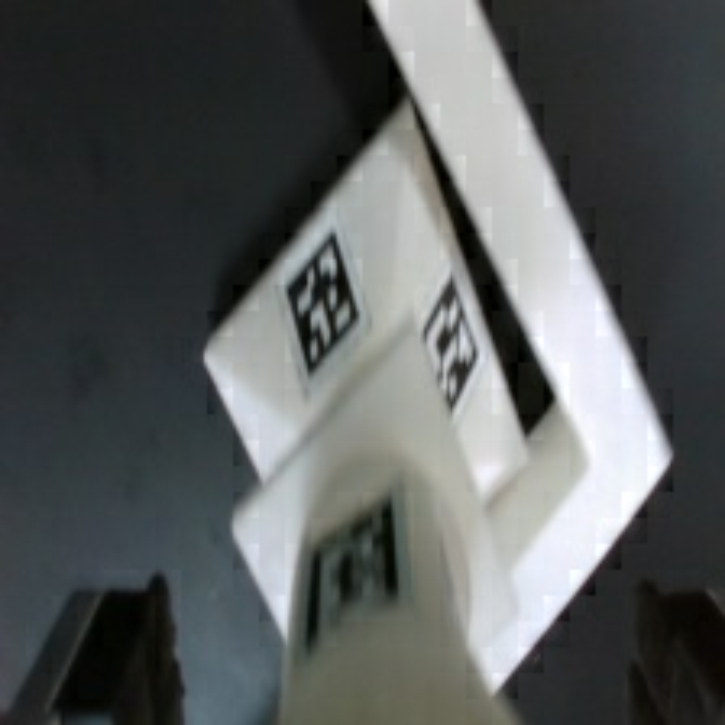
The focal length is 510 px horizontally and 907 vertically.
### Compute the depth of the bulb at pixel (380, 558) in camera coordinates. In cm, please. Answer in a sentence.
The camera is separated from the bulb at pixel (380, 558) by 10.2 centimetres.

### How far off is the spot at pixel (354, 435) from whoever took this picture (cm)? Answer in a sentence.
The distance from the camera to the spot at pixel (354, 435) is 12.4 centimetres.

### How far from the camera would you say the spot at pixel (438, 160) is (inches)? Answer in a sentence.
The distance between the lens and the spot at pixel (438, 160) is 6.5 inches.

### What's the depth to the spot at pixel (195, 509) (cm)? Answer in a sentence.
The spot at pixel (195, 509) has a depth from the camera of 19.9 centimetres.

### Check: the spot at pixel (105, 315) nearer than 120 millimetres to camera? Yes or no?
no

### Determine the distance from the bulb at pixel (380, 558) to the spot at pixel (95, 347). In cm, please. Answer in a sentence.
The spot at pixel (95, 347) lies at a distance from the bulb at pixel (380, 558) of about 13.2 centimetres.

